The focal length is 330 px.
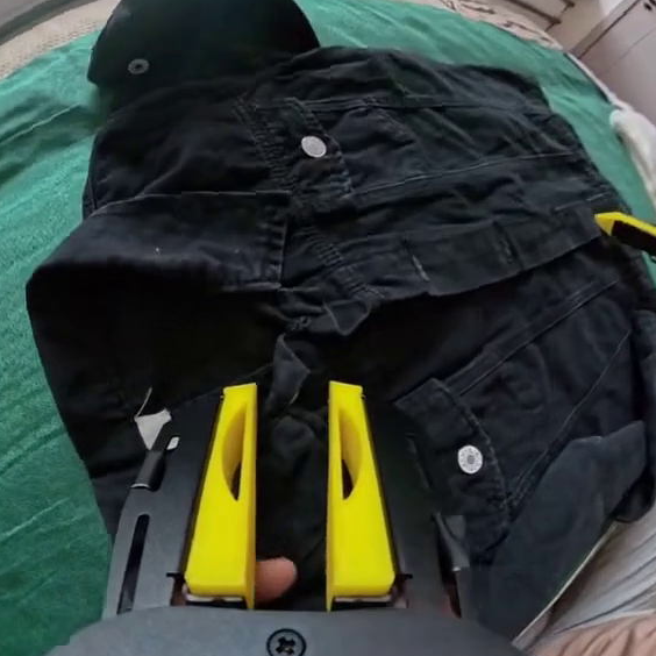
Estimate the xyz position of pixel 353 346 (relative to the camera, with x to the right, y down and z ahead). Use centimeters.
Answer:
(1.8, 1.2, 23.6)

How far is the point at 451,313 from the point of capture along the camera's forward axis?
276mm

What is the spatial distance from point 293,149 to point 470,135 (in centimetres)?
22.7

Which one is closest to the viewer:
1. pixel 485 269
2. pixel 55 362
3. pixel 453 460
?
pixel 55 362

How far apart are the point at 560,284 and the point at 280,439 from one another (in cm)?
35.7

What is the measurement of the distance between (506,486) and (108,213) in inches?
14.77

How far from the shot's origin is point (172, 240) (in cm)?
20.2

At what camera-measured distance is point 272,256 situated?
23.6 centimetres

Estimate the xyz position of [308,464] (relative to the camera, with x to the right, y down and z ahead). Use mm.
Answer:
(-12, 88, 200)

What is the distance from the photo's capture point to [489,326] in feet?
0.948

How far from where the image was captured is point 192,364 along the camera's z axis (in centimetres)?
20.3

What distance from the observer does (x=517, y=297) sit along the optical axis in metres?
0.312

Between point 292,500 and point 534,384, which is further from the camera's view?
point 534,384

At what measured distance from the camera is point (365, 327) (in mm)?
244

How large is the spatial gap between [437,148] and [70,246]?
35.6cm

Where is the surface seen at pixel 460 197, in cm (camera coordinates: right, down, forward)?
(13.5, -13.8, 31.7)

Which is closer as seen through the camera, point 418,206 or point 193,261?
point 193,261

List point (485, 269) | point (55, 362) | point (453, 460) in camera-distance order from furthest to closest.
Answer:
point (485, 269), point (453, 460), point (55, 362)

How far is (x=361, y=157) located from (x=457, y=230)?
11.4 centimetres

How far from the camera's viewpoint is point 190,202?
21.9cm

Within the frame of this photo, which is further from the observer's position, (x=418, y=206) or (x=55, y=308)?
(x=418, y=206)

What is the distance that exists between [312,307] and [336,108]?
224 mm

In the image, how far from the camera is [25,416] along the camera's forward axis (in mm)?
172
